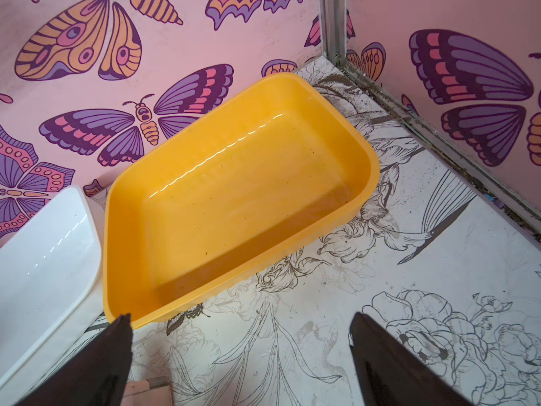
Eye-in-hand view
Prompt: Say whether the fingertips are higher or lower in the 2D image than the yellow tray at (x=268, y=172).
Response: lower

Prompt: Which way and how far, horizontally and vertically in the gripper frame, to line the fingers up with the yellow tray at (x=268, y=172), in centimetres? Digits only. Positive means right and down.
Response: (+3.9, +3.7)

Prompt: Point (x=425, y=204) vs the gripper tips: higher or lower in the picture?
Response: higher

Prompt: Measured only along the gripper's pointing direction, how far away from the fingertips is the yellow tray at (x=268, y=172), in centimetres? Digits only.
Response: 27.5

